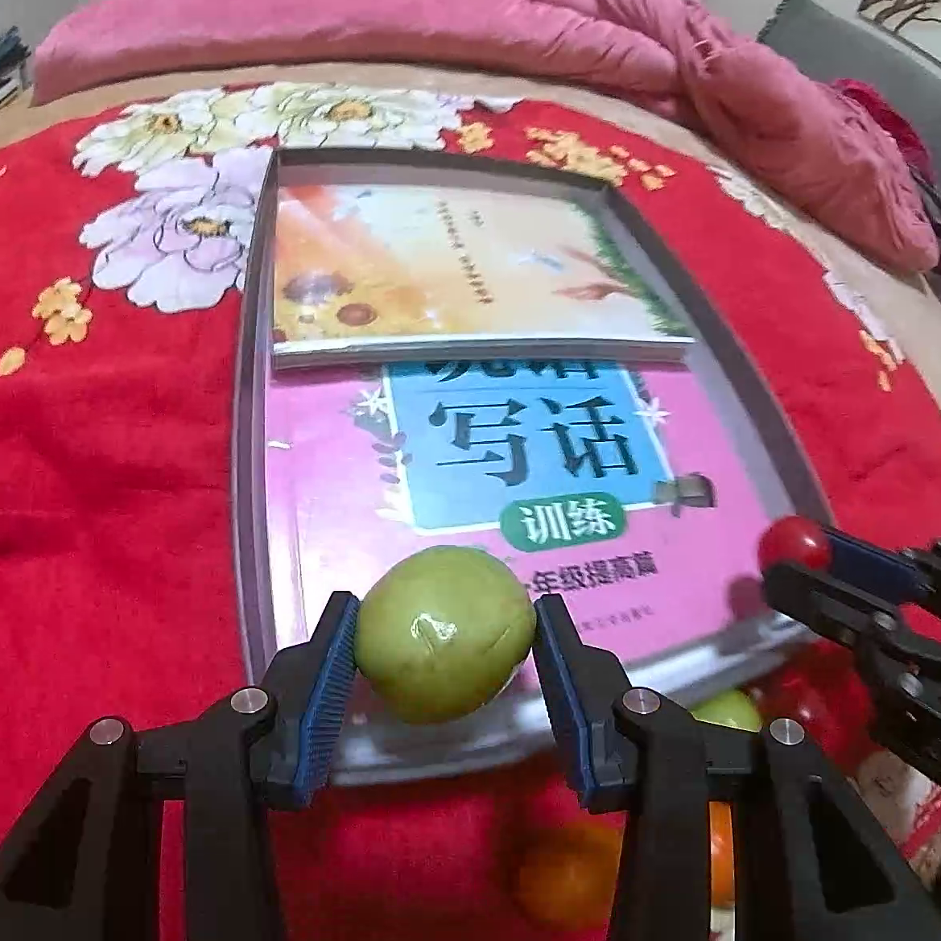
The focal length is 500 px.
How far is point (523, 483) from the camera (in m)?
0.18
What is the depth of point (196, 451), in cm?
16.2
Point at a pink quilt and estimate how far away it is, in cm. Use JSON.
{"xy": [713, 92], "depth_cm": 45.4}
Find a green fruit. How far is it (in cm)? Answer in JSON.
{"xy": [445, 625], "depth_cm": 10.1}
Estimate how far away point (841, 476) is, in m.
0.24
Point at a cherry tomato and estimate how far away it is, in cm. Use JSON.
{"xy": [794, 538], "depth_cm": 14.4}
